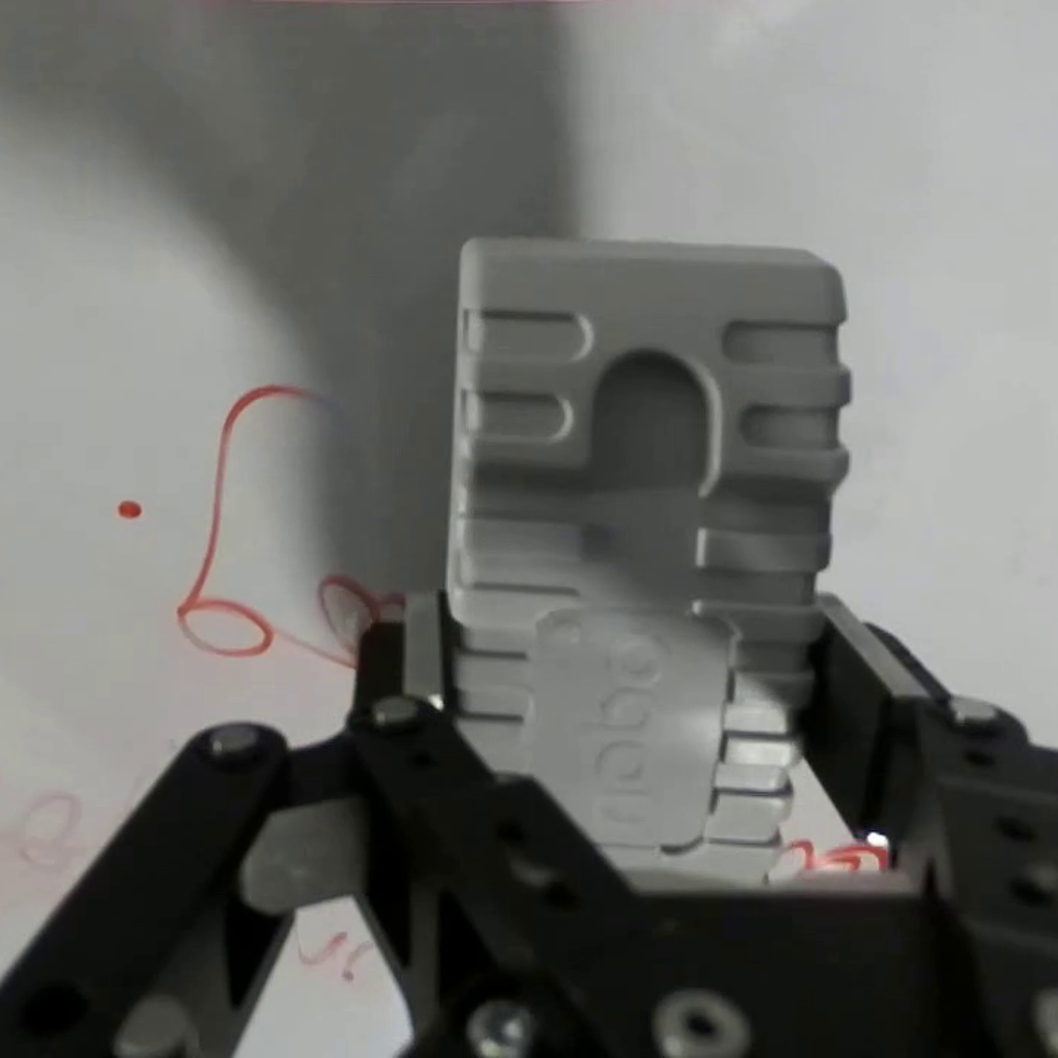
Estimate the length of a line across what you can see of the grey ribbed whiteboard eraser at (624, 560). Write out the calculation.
True size ≈ 5.5 cm
Edges: (449, 552), (822, 569)
Size in the image = √((822 − 449)² + (569 − 552)²) = 373 px
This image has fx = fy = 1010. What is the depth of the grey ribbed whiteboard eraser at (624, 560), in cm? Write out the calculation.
Depth = focal length × true size / size in the image = 1010 × 5.5 / 373 = 14.9 cm
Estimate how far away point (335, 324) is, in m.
0.241
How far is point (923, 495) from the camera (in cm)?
27.4
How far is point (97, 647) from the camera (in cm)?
25.4
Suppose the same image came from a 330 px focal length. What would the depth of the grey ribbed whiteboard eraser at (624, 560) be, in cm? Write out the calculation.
Depth = focal length × true size / size in the image = 330 × 5.5 / 373 = 4.9 cm
